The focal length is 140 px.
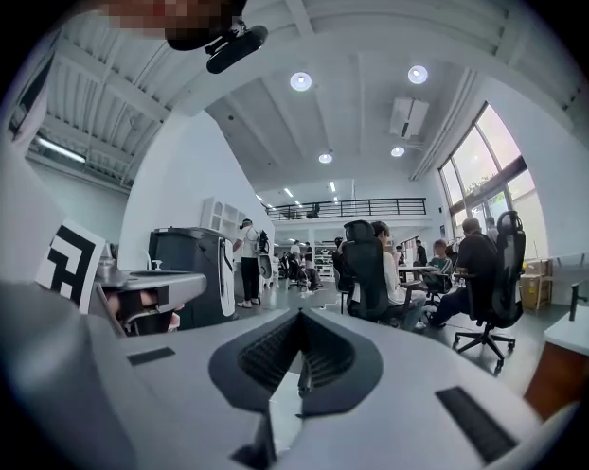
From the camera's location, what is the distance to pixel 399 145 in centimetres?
465.9

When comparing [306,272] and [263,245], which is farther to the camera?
[306,272]

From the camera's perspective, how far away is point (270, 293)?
3.431m

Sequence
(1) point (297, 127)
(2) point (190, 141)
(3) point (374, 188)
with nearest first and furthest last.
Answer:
(2) point (190, 141) < (1) point (297, 127) < (3) point (374, 188)

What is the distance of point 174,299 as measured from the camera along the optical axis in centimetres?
11.7

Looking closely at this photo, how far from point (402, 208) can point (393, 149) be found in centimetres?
260.5

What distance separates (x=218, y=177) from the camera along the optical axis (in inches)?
105.48

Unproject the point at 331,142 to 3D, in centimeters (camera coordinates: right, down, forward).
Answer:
(161.9, -410.6, 554.9)

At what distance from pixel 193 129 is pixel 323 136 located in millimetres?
5166

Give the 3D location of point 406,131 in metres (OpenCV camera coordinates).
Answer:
(3.689, -3.466, 3.362)

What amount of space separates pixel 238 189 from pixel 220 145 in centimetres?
109.1

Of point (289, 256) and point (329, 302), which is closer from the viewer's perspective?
point (329, 302)

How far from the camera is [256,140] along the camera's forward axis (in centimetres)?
543.3

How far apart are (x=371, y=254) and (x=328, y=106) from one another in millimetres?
5664

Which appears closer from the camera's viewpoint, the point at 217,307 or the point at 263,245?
the point at 217,307

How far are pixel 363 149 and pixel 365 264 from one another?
21.696 feet

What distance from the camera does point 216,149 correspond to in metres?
2.550

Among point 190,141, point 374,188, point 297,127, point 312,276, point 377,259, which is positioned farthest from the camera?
point 374,188

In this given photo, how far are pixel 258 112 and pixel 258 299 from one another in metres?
6.126

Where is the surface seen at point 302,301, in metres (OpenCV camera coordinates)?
(0.167, 1.431, 2.912)

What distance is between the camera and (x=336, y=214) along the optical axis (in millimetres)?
6541

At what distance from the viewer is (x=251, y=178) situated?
7552 mm

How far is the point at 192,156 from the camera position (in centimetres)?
204.5
